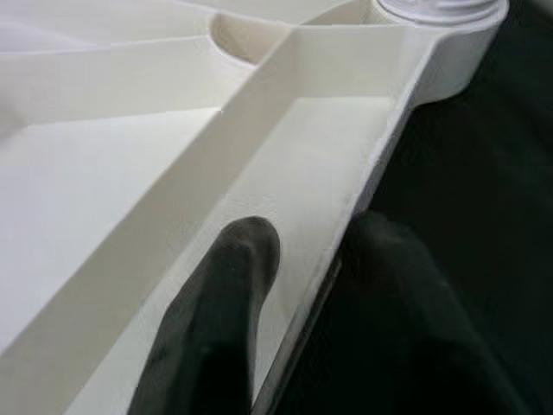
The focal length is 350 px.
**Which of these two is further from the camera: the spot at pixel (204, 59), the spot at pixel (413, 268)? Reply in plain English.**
The spot at pixel (204, 59) is the more distant one.

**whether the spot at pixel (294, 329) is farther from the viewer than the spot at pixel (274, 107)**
no

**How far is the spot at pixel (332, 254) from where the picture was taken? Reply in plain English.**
I'd estimate 3.5 in.

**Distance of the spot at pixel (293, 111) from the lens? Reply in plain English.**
Roughly 7.0 in from the viewpoint.

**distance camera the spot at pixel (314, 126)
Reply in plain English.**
6.7 in or so.

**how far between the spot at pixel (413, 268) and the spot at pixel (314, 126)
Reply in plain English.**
Roughly 4.5 in.

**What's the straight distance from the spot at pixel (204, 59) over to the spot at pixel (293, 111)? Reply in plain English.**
It comes to 2.0 in.

